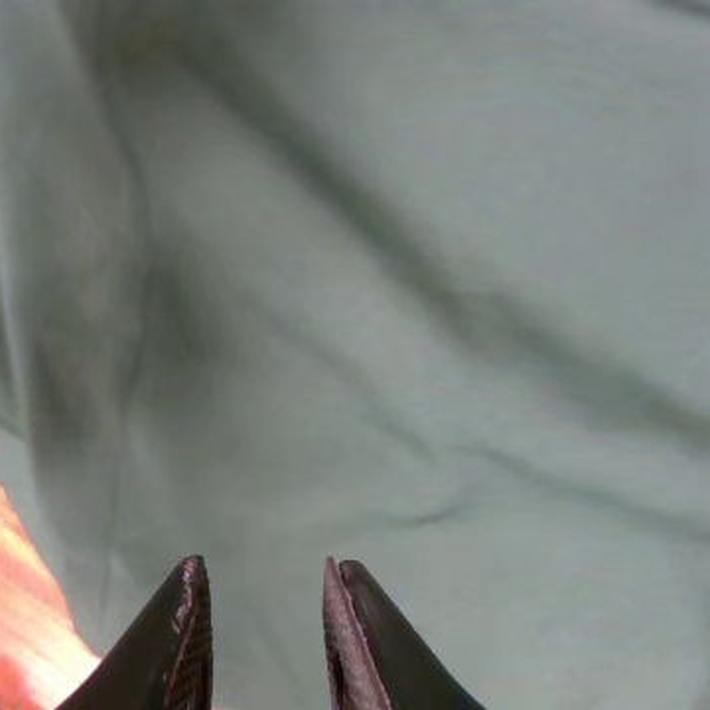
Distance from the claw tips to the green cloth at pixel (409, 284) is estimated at 15.5cm.
